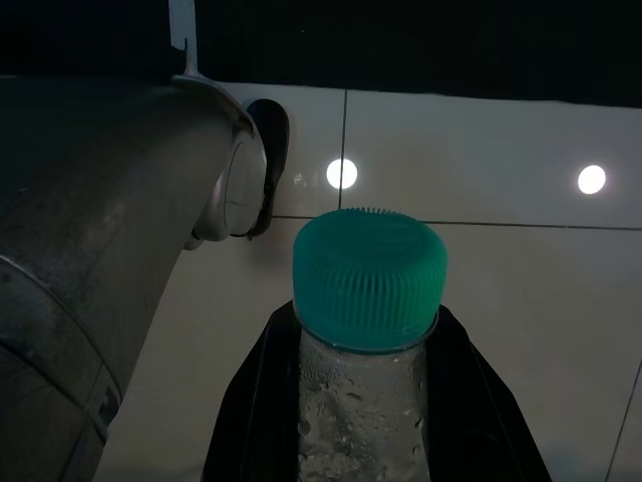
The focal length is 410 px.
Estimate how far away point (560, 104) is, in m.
0.565
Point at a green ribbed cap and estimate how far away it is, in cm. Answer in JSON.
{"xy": [368, 268], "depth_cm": 6.8}
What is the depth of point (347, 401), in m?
0.076
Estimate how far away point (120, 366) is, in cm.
11.1
